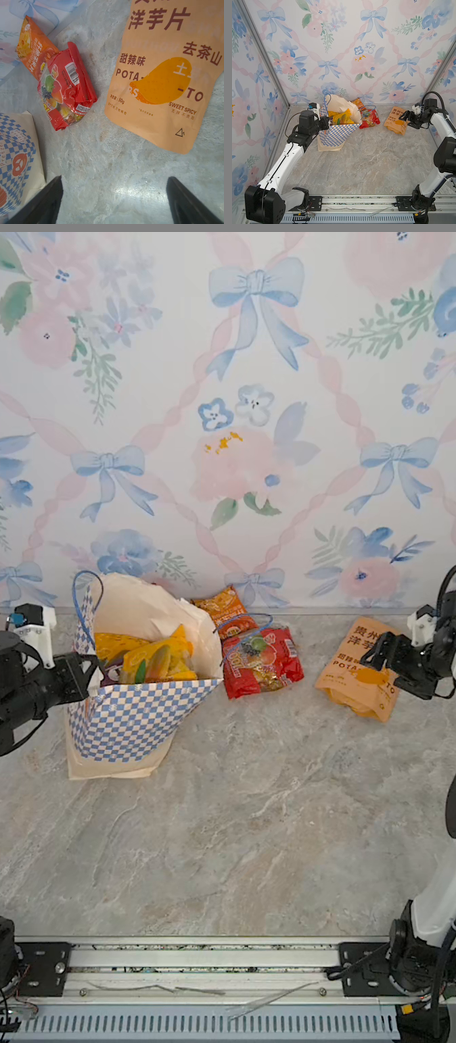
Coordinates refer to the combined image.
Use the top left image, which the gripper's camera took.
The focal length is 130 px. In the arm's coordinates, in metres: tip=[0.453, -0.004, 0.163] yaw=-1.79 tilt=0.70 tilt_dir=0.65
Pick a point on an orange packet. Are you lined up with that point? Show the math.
Orange packet: pixel (34, 50)
Going straight down, the gripper lands at: (157, 146)
Error right in the picture ≈ -0.331 m
Error up in the picture ≈ 0.198 m
Picture right, in the arm's axes = (cos(yaw), sin(yaw)) = (cos(-1.79), sin(-1.79)) = (-0.217, -0.976)
Picture up, in the arm's axes = (-sin(yaw), cos(yaw)) = (0.976, -0.217)
Move = error right * picture right + error up * picture up = -0.331 * (-0.217, -0.976) + 0.198 * (0.976, -0.217) = (0.265, 0.280) m
Target = tip + move = (0.453, -0.004) + (0.265, 0.280) = (0.718, 0.276) m
Length of the move = sqrt(0.265^2 + 0.280^2) = 0.386 m
Lined up (within 0.02 m)? 0.386 >= 0.02, so no
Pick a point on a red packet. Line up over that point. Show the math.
Red packet: pixel (65, 87)
Going straight down, the gripper lands at: (157, 146)
Error right in the picture ≈ -0.194 m
Error up in the picture ≈ 0.094 m
Picture right, in the arm's axes = (cos(yaw), sin(yaw)) = (cos(-1.79), sin(-1.79)) = (-0.217, -0.976)
Picture up, in the arm's axes = (-sin(yaw), cos(yaw)) = (0.976, -0.217)
Move = error right * picture right + error up * picture up = -0.194 * (-0.217, -0.976) + 0.094 * (0.976, -0.217) = (0.134, 0.169) m
Target = tip + move = (0.453, -0.004) + (0.134, 0.169) = (0.587, 0.165) m
Length of the move = sqrt(0.134^2 + 0.169^2) = 0.216 m
Already lined up (within 0.02 m)? 0.216 >= 0.02, so no
